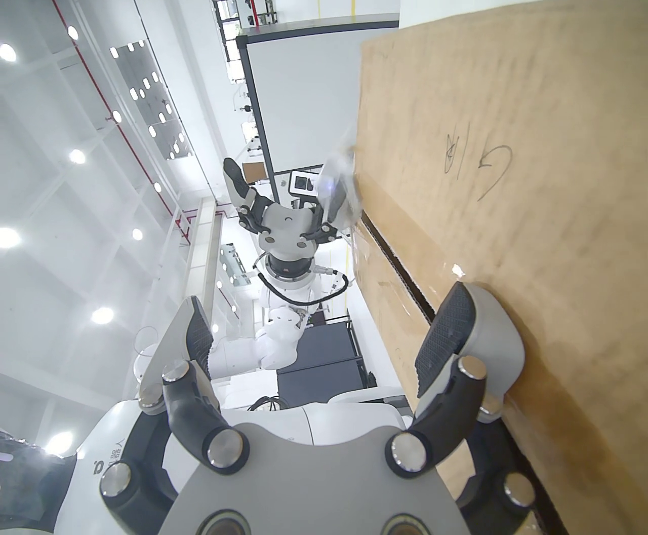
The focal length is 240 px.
[request] depth of the point at (360, 34)
[reply] 0.60 m
[request] The point at (310, 372) closer than 3.1 m to the lens? True or false?
[reply] True
[request] I want the one farther from the camera, the point at (275, 422) or the point at (91, 89).
[reply] The point at (91, 89)
[request] Out of the point at (342, 341) and the point at (97, 434), which one is the farther away?
[reply] The point at (342, 341)
[request] What distance is the point at (328, 372) from the camera at?
[reply] 2.34 m
